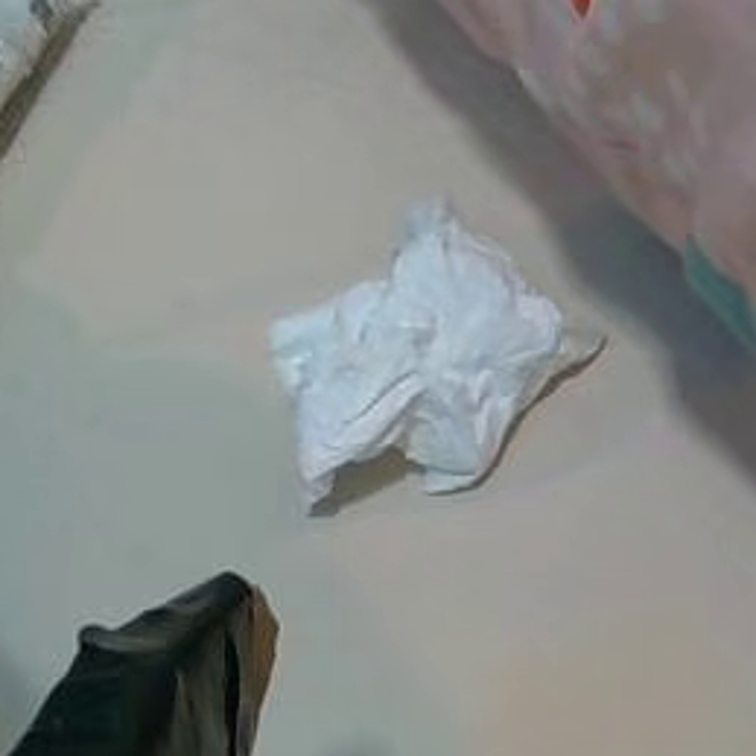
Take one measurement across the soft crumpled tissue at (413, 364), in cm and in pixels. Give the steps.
Real size ≈ 5.6 cm
Edge pixels: (302, 480), (511, 264)
Apparent size = √((511 − 302)² + (480 − 264)²) = 301 px
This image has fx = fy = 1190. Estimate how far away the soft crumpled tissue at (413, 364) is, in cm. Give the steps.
Distance = focal length × real size ÷ apparent size = 1190 × 5.6 ÷ 301 = 22.1 cm
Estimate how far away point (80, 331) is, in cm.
25.3
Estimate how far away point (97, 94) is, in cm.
31.9
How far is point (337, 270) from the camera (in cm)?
24.2
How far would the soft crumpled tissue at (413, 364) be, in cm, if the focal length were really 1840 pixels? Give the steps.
Distance = focal length × real size ÷ apparent size = 1840 × 5.6 ÷ 301 = 34.2 cm
